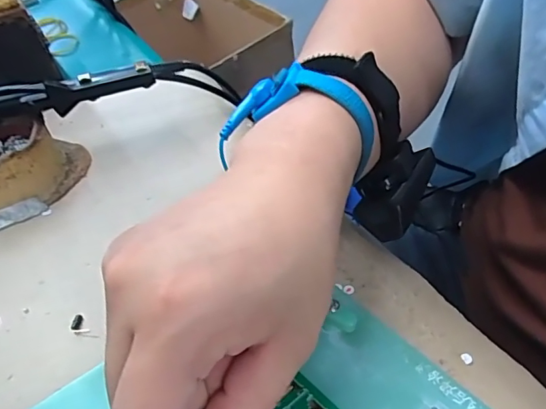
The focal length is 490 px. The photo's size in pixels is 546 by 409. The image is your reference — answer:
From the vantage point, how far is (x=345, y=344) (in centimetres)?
24.0

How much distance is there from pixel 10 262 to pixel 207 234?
20.3 cm

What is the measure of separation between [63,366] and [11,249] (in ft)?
0.330

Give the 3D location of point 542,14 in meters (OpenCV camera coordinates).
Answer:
(0.130, -0.090, 0.232)

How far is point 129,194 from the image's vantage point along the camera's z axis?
35.6 centimetres

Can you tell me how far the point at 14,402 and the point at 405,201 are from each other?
238 millimetres

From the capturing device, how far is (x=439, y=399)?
219mm

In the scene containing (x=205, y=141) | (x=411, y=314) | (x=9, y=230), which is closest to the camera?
(x=411, y=314)

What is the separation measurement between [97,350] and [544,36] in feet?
0.934

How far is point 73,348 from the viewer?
278 millimetres

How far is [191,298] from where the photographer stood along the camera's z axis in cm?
16.0

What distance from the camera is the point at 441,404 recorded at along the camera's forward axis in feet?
0.712

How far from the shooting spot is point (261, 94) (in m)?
0.264

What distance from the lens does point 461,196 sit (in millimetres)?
501

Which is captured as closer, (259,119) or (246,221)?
(246,221)

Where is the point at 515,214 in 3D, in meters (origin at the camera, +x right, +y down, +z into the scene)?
(0.167, 0.007, 0.317)

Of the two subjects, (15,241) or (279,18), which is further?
(279,18)

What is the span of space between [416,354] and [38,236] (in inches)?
9.93

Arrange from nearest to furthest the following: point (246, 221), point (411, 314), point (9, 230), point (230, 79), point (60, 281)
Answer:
point (246, 221) < point (411, 314) < point (60, 281) < point (9, 230) < point (230, 79)

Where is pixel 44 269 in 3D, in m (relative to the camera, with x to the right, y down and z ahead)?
(-0.139, 0.043, 0.319)

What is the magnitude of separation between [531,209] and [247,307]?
0.225m

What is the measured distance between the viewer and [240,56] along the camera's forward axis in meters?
1.145

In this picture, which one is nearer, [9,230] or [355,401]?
[355,401]
